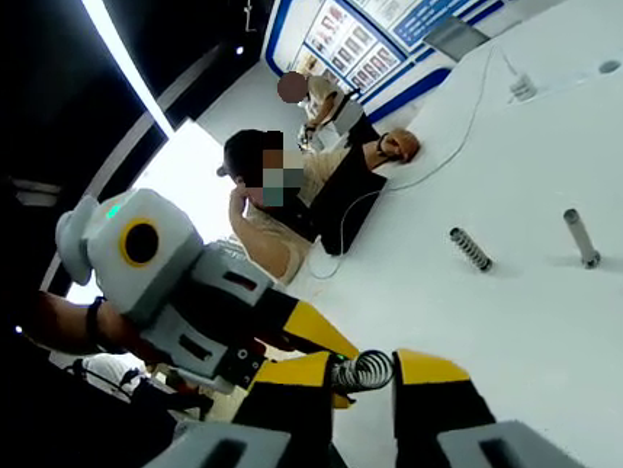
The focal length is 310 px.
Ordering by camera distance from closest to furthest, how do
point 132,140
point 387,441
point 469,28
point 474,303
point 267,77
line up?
point 387,441 < point 474,303 < point 469,28 < point 132,140 < point 267,77

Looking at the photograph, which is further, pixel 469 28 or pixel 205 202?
pixel 205 202

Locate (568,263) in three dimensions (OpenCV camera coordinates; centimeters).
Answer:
(20.3, 2.9, 18.1)

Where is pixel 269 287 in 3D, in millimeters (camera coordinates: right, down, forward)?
(-24, 30, 172)

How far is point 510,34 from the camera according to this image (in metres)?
0.672

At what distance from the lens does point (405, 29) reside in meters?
2.198

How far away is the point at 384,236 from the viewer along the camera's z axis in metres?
0.517

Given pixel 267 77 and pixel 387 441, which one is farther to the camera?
pixel 267 77

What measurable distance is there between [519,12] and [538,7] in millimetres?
159

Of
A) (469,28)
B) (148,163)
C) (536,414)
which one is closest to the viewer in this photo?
(536,414)

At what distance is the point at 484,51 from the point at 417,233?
0.811m

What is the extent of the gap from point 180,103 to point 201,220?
187.3cm

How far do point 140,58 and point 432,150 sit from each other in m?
3.573

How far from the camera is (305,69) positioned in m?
3.853

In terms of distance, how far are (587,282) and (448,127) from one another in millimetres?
535

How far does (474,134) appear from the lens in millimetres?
470

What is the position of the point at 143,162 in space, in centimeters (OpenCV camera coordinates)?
(-259.9, -100.7, 406.0)

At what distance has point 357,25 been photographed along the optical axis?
2.524 meters

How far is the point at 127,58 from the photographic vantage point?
1.882 metres

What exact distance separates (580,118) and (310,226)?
820 mm

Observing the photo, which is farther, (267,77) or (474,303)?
(267,77)

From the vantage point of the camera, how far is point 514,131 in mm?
363

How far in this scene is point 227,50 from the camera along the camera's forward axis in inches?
143.30
